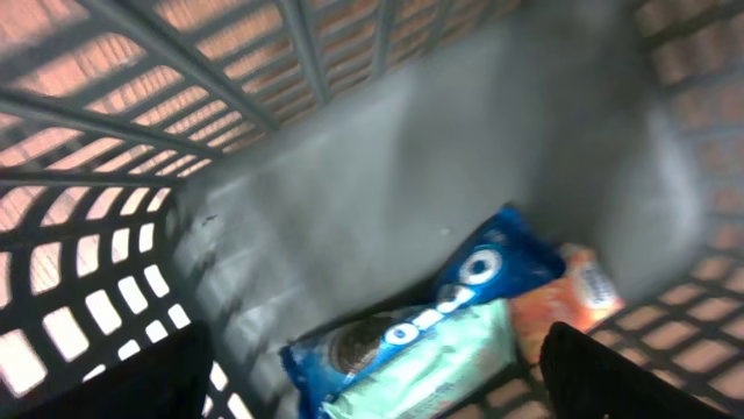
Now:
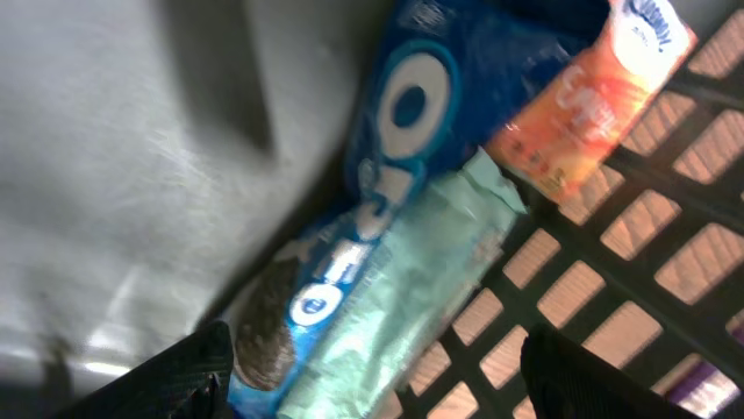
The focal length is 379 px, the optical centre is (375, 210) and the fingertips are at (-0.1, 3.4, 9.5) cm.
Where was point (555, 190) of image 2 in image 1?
[530, 353]
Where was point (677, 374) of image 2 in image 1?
out of view
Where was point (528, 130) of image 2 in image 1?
[524, 307]
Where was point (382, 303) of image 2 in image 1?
[426, 356]
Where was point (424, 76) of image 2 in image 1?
[489, 259]
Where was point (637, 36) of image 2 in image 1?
[585, 289]
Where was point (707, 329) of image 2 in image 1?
out of view
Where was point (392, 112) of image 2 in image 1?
[470, 266]
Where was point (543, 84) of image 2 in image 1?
[535, 286]
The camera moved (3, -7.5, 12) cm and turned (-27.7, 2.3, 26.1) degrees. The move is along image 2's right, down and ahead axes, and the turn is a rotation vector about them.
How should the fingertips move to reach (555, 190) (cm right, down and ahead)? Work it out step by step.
In image 1: (530, 353)
Lens distortion: small
With the camera's turn undone = (530, 353) rotated by (27.7, -2.3, -26.1) degrees = (515, 93)
Shift in y = 93 − 190 = -97 px
Pixels from centre = 93 − 210 = -117 px
Depth = (focal length × move down − pixels from centre × move ahead) ÷ shift = (379 × (-7.5) − (-117) × 12) ÷ (-97) = (-2842.5 − (-1404)) ÷ (-97) = -1438.5 ÷ (-97) = 14.8 cm
Right of the camera = (x − centre x) × depth ÷ focal length = (555 − 375) × 14.8 ÷ 379 = 7.0 cm
Down from the camera = (y − centre y) × depth ÷ focal length = (190 − 210) × 14.8 ÷ 379 = -0.8 cm
Offset = (right, down, depth) − fingertips = (7.0, -0.8, 14.8) − (-0.1, 3.4, 9.5) = (7.1, -4.2, 5.3) cm
Between the fingers? no
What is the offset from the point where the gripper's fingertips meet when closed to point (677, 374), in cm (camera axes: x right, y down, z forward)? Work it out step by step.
In image 1: out of view, so can't triangulate
Estimated depth ≈ 11.6 cm
Right of the camera ≈ 9.4 cm
Down from the camera ≈ 5.1 cm
Offset = (right, down, depth) − fingertips = (9.4, 5.1, 11.6) − (-0.1, 3.4, 9.5) = (9.5, 1.7, 2.1) cm
Between the fingers? no
